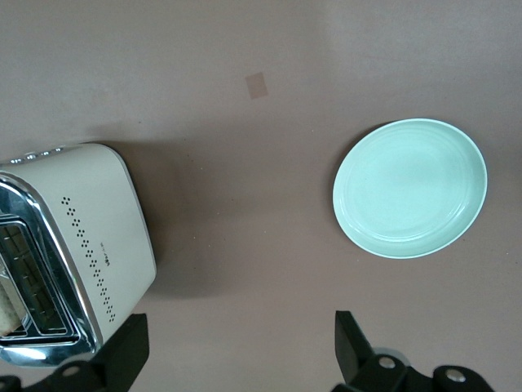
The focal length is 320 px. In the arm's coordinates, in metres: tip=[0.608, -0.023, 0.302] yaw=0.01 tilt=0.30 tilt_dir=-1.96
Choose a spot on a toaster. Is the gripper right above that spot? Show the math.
Toaster: at (69, 253)
Going straight down, the gripper lands at: (282, 165)
Gap right in the image ≈ -0.215 m
Gap up in the image ≈ -0.053 m
Image right, in the arm's axes = (cos(yaw), sin(yaw)) = (cos(0.01), sin(0.01)) = (1.000, 0.010)
Image up, in the arm's axes = (-sin(yaw), cos(yaw)) = (-0.010, 1.000)
Move = gap right × image right + gap up × image up = -0.215 × (1.000, 0.010) + (-0.053) × (-0.010, 1.000) = (-0.214, -0.055) m
Goal = tip + move = (0.608, -0.023) + (-0.214, -0.055) = (0.394, -0.078) m
Length of the move = √((-0.214)² + (-0.055)²) = 0.221 m
Lined up (within 0.02 m)? 0.221 ≥ 0.02, so no
